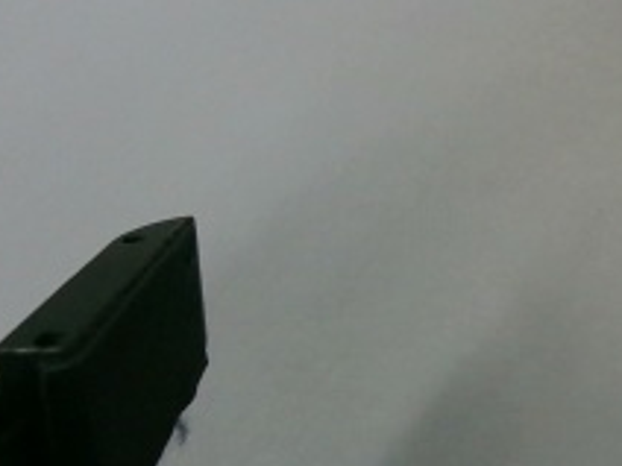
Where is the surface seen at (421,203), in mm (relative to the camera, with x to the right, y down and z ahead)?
(32, -8, 180)

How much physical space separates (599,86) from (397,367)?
10.4cm

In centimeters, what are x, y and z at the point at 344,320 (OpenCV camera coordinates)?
(0.9, 2.3, 17.0)

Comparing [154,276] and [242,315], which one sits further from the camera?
[242,315]

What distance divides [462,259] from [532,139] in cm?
4.4

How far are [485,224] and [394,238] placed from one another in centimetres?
2.5

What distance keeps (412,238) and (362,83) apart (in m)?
0.063

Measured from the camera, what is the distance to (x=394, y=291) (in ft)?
0.555

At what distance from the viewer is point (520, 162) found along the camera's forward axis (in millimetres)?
176

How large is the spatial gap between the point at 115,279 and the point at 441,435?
95 millimetres

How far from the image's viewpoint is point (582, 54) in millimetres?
189

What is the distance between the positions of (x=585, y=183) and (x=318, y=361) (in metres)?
0.087

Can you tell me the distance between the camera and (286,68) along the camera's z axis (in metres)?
0.223

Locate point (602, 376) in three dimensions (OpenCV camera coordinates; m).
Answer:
(0.068, 0.034, 0.143)

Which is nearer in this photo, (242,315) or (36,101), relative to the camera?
(242,315)

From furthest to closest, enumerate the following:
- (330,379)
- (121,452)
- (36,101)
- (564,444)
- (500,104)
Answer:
(36,101), (500,104), (330,379), (564,444), (121,452)

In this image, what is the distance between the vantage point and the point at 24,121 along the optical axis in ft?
0.818

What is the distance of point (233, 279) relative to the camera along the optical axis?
187 millimetres

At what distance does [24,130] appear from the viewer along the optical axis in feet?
0.809

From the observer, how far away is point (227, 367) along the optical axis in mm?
174

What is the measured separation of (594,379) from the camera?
5.63 inches

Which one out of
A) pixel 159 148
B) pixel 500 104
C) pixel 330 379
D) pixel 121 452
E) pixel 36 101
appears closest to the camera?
pixel 121 452
